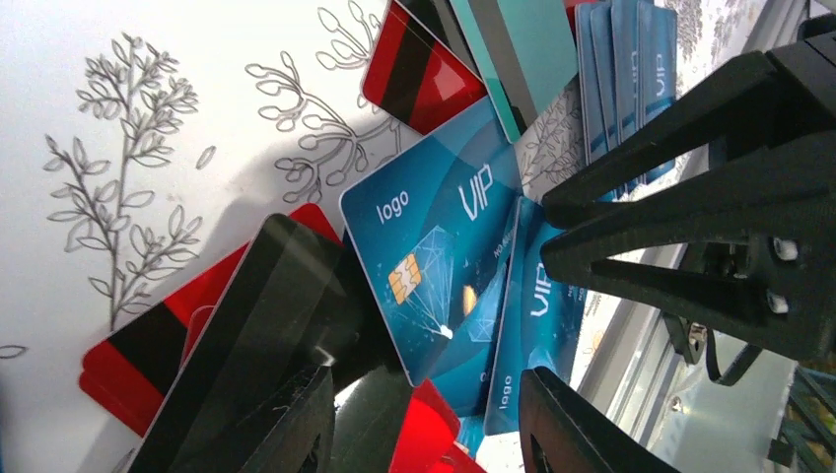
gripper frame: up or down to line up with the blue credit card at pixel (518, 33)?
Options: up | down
up
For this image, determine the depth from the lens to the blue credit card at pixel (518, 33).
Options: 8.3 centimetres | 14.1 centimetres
14.1 centimetres
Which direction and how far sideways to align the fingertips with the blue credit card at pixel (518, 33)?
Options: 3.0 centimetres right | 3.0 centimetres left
3.0 centimetres right
